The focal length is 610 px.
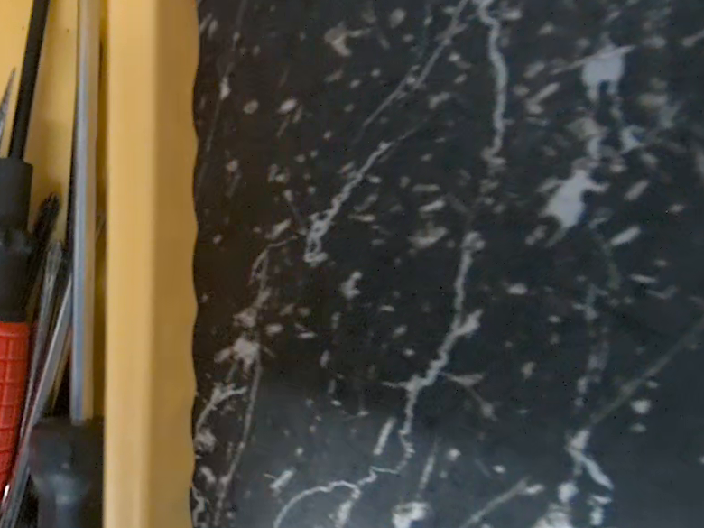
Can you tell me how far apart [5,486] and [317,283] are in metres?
0.077

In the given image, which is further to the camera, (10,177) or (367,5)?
(367,5)

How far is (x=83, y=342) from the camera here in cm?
10.8

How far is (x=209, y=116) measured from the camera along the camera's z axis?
0.447 feet

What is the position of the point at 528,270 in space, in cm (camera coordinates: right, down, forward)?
(3.1, 0.2, 13.9)

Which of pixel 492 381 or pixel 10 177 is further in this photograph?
pixel 492 381

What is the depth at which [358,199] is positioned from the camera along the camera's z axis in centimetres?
13.7

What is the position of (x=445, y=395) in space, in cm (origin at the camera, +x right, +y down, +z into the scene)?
(1.7, 2.6, 14.0)

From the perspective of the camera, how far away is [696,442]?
0.461 feet

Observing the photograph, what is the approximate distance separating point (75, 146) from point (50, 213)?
15mm

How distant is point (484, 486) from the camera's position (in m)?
0.141

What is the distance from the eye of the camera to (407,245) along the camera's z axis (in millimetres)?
138

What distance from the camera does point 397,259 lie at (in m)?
0.138

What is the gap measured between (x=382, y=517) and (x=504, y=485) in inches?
0.99

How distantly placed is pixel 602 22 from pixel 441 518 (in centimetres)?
9.5

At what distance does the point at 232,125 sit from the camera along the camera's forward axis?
13.6 centimetres

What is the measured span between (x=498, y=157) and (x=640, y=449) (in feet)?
0.192

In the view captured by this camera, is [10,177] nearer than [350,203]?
Yes

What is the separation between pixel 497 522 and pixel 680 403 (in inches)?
1.52

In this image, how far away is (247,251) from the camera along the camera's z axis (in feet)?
0.453

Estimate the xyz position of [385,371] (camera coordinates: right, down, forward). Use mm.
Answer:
(6, 22, 140)
